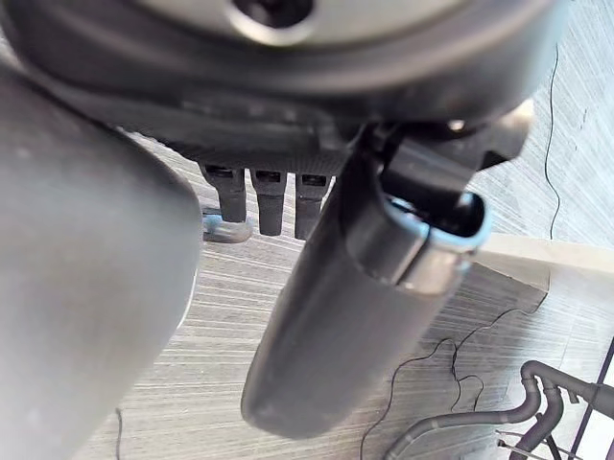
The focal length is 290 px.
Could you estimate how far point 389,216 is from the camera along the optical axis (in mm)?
57

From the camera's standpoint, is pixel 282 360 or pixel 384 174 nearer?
pixel 384 174

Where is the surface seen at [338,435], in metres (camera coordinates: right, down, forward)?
(0.065, 0.713, 1.075)

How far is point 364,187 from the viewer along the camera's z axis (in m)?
0.06

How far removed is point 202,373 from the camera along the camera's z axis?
738mm

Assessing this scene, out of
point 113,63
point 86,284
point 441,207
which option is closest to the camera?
point 113,63

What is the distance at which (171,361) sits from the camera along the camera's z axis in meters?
0.69

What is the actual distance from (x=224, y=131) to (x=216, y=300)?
0.72m

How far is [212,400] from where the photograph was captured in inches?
30.20

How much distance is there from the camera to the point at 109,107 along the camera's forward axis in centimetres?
4.9

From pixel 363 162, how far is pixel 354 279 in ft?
0.08

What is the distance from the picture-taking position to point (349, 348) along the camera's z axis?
0.236 feet

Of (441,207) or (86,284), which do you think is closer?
(441,207)

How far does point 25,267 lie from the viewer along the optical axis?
7.4cm

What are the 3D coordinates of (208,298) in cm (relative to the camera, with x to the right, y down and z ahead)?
(-27.2, 13.8, 70.9)

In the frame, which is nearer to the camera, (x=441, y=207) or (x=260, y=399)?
(x=441, y=207)

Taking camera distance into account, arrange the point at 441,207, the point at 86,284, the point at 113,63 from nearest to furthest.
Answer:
the point at 113,63
the point at 441,207
the point at 86,284

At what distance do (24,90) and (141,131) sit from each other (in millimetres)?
45

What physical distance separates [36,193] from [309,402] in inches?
3.64

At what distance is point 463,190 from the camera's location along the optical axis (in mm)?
63

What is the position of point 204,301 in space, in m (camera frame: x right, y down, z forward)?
(-0.280, 0.144, 0.706)

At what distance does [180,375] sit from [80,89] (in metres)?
0.81

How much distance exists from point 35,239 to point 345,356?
85mm
